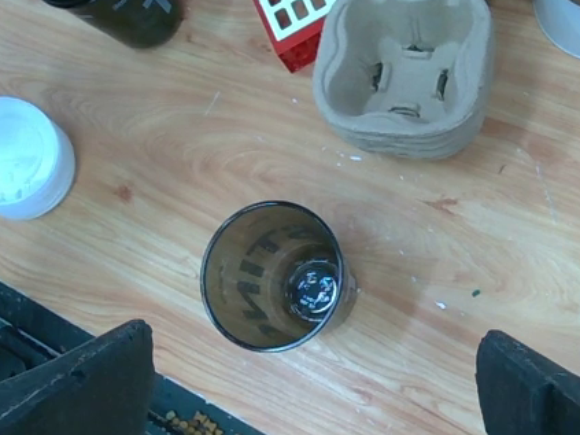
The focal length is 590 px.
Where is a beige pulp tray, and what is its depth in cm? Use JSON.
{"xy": [409, 41], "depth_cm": 39.2}
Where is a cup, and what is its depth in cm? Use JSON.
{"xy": [280, 288], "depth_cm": 42.5}
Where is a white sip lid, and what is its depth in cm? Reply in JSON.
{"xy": [6, 158], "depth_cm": 47.2}
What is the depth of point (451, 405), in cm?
39.5
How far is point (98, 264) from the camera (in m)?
0.486
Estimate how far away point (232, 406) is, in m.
0.436
